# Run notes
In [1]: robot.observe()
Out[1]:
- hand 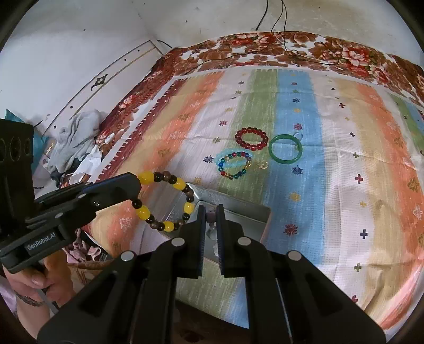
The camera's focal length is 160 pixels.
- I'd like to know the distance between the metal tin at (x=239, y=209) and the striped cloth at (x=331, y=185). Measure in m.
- Straight line: 0.180 meters.
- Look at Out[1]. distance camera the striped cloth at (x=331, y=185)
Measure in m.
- It's 0.238 meters away.
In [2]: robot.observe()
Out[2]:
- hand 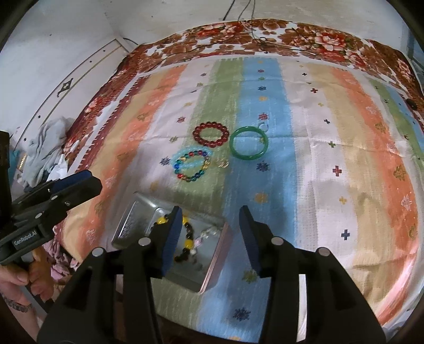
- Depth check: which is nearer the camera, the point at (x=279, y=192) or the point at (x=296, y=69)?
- The point at (x=279, y=192) is closer to the camera.
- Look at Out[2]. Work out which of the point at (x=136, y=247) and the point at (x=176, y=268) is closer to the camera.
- The point at (x=136, y=247) is nearer the lens.
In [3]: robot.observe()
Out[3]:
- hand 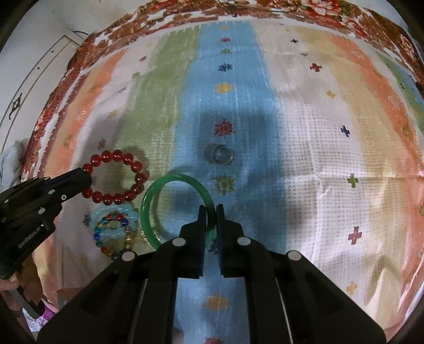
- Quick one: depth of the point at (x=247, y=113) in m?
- Roughly 0.171 meters.
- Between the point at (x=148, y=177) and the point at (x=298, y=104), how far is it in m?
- Roughly 0.194 meters in a straight line.
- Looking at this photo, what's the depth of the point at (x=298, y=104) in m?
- Its depth is about 0.161 meters.
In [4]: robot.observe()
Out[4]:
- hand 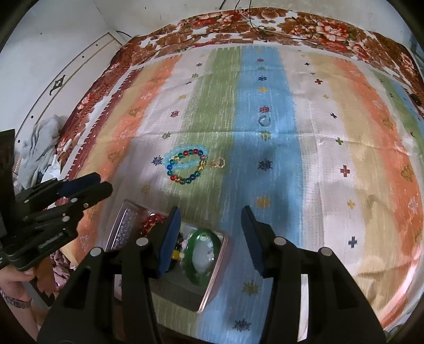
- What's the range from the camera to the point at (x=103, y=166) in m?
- Depth: 0.326 meters.
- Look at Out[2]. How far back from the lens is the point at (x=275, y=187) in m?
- I'd say 0.241 meters.
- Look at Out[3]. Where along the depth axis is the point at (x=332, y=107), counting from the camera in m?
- It's roughly 0.150 meters from the lens.
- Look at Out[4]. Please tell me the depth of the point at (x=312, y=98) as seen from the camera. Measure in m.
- Depth: 0.269 meters.
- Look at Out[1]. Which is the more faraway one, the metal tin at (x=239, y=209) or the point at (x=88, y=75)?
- Looks like the point at (x=88, y=75).
